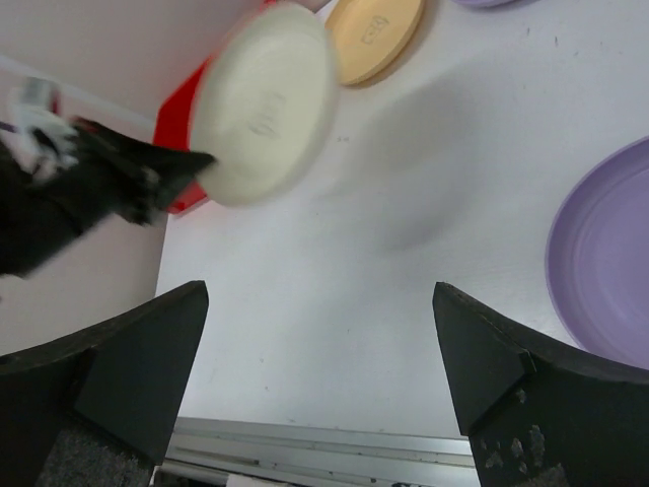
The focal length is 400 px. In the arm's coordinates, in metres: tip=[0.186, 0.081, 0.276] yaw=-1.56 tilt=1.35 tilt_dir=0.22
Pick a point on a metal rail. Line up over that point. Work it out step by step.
Metal rail: at (305, 446)
Going straight down, the gripper lands at: (548, 353)
Error right in the image ≈ -0.294 m
Error up in the image ≈ -0.087 m
Image right, in the arm's axes = (cos(yaw), sin(yaw)) = (cos(-1.56), sin(-1.56)) = (0.011, -1.000)
Image up, in the arm's axes = (-sin(yaw), cos(yaw)) = (1.000, 0.011)
Move = error right * image right + error up * image up = -0.294 * (0.011, -1.000) + (-0.087) * (1.000, 0.011) = (-0.090, 0.293) m
New position = tip + move = (0.186, 0.081) + (-0.090, 0.293) = (0.096, 0.374) m
Length of the move = sqrt((-0.090)^2 + 0.293^2) = 0.307 m
Lined up already (within 0.02 m)? 0.307 >= 0.02, so no
